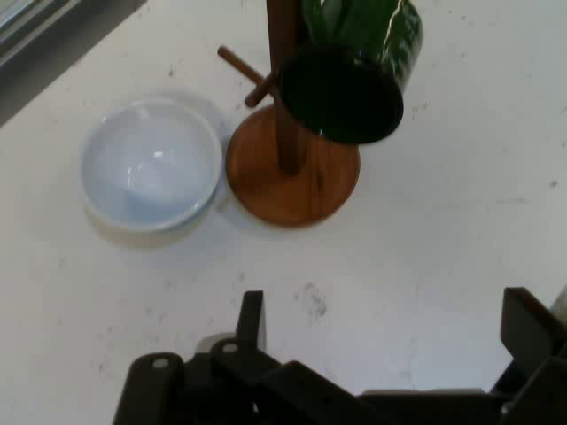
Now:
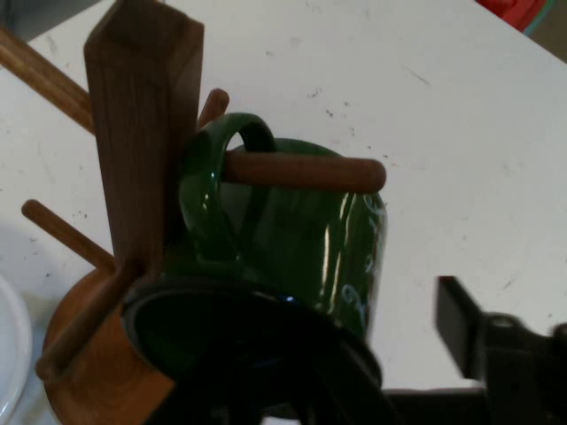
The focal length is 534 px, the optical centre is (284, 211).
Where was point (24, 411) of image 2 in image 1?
[218, 202]
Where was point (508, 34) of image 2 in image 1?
out of view
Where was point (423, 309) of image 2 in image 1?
[491, 131]
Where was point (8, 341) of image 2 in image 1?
[205, 158]
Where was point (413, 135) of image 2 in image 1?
out of view
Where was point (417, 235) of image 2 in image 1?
[488, 78]
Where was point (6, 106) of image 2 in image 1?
[179, 15]
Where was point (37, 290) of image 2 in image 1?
[216, 134]
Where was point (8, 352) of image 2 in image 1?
[206, 165]
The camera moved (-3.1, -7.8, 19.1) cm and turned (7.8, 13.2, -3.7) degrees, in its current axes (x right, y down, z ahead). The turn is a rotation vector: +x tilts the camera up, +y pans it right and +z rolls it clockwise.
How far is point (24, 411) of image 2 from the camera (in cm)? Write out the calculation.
Match in image 1: (218, 202)
Lens distortion: small
Without the rotation = (218, 202) rotated by (-7.8, -13.2, 3.7) degrees = (84, 268)
Shift in y = 268 - 411 = -143 px
Pixels from centre = 268 - 211 = 57 px
Depth = (focal length * move down - pixels from centre * move ahead) / shift = (534 * (-7.8) - 57 * 19.1) / (-143) = (-4165.2 - 1088.7) / (-143) = -5253.9 / (-143) = 36.7 cm
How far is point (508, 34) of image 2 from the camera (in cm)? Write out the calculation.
Match in image 1: out of view, so can't triangulate
Estimated depth ≈ 67.1 cm
